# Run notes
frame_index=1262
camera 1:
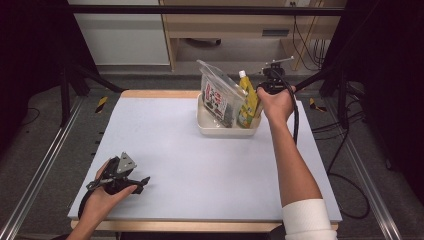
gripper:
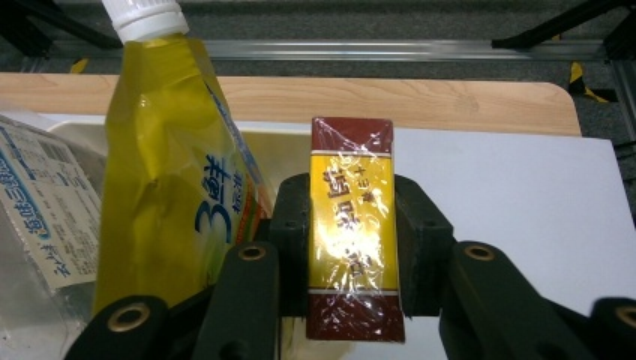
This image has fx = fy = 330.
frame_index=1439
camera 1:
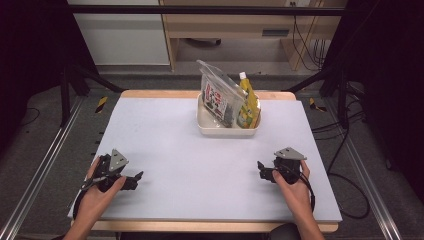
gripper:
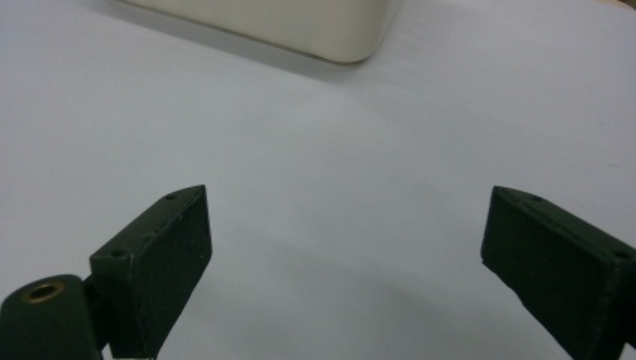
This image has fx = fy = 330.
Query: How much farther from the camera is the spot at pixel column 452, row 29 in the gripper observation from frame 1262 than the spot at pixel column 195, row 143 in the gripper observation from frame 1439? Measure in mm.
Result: 956
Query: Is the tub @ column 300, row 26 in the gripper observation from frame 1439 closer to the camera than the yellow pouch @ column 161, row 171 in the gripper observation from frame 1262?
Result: No
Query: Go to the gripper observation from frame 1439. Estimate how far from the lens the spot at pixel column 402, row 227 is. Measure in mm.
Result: 142
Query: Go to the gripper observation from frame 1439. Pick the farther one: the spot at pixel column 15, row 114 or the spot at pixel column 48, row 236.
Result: spot at pixel column 15, row 114
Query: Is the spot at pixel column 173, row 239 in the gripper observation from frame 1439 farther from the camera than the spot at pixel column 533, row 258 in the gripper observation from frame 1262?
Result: No
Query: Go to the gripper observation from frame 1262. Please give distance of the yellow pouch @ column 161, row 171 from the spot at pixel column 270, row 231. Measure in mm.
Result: 33
